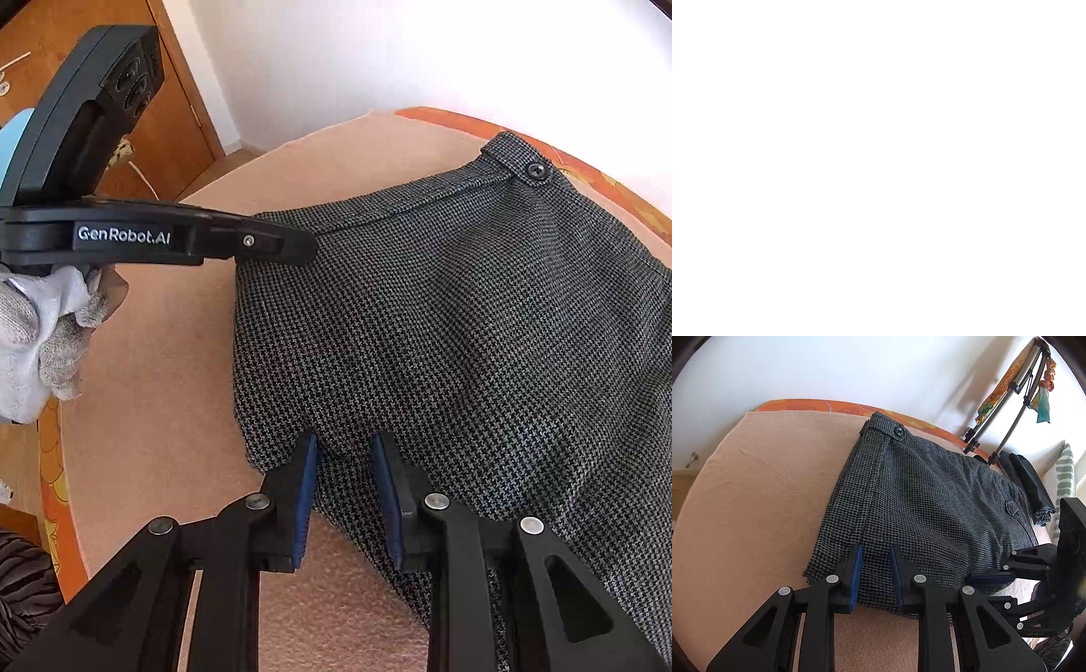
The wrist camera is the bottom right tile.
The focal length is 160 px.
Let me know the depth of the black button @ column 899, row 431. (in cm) 21.8 cm.
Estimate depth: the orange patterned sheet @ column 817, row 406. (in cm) 29.6 cm.
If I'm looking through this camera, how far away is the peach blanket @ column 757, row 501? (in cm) 13.6 cm.
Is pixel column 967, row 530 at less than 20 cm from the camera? Yes.
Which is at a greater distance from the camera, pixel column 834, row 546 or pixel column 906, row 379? Pixel column 906, row 379.
